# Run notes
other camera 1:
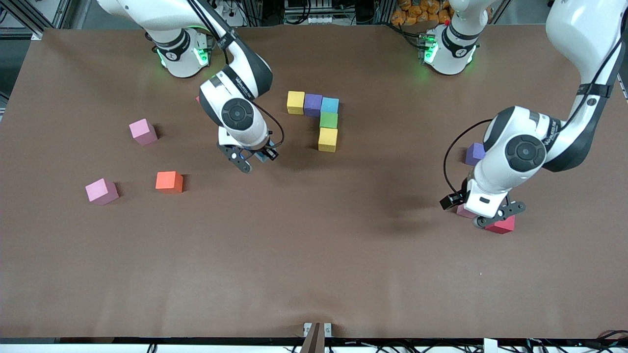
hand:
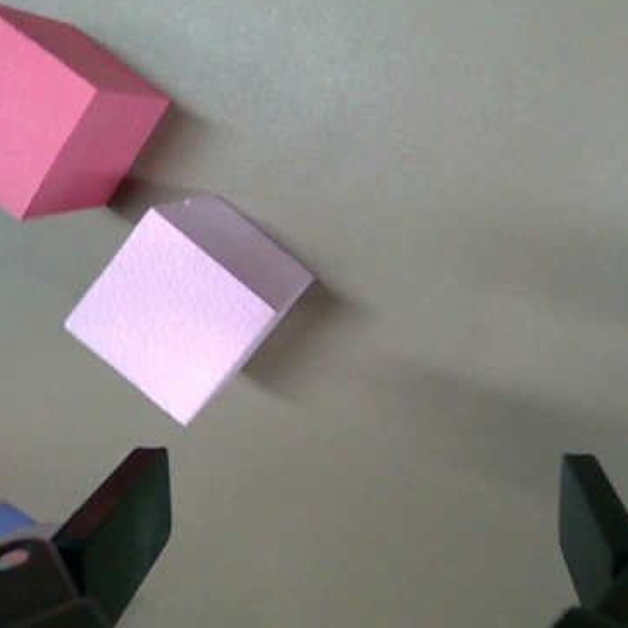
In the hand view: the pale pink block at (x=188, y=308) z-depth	9.8 inches
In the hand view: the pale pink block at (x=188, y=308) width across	2.5 inches
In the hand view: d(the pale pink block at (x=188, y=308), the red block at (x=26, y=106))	3.8 inches
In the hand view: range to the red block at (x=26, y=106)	9.6 inches
